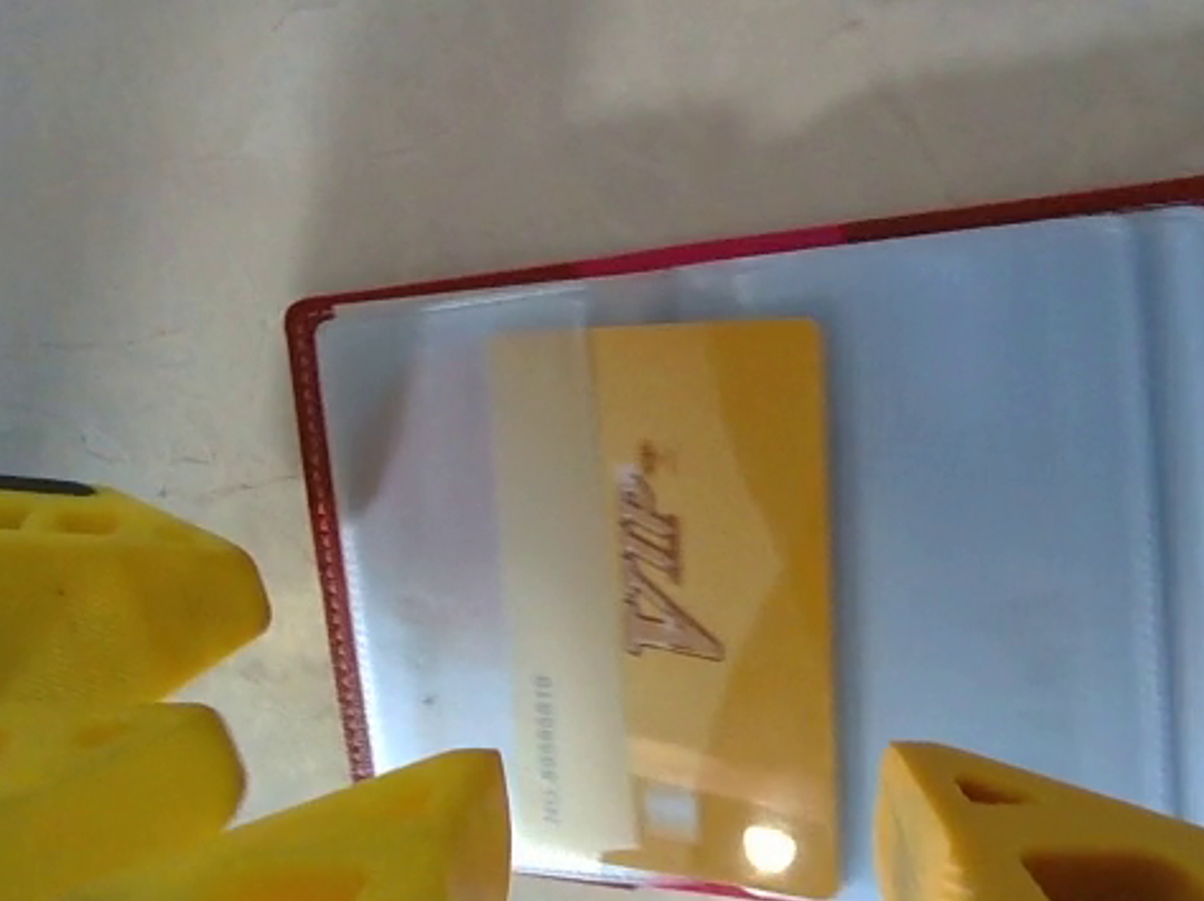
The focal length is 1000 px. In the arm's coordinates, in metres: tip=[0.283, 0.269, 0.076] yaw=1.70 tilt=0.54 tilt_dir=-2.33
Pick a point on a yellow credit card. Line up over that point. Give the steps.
Yellow credit card: pixel (673, 589)
Where the gripper would land: (821, 652)
Offset right in the picture ≈ -0.023 m
Offset up in the picture ≈ 0.008 m
Picture right, in the arm's axes = (cos(yaw), sin(yaw)) = (cos(1.70), sin(1.70)) = (-0.129, 0.992)
Picture up, in the arm's axes = (-sin(yaw), cos(yaw)) = (-0.992, -0.129)
Move = offset right × picture right + offset up × picture up = -0.023 × (-0.129, 0.992) + 0.008 × (-0.992, -0.129) = (-0.005, -0.024) m
New position = tip + move = (0.283, 0.269) + (-0.005, -0.024) = (0.278, 0.245) m
Distance to move = √((-0.005)² + (-0.024)²) = 0.025 m
Lined up before moving (within 0.02 m)? 0.025 ≥ 0.02, so no
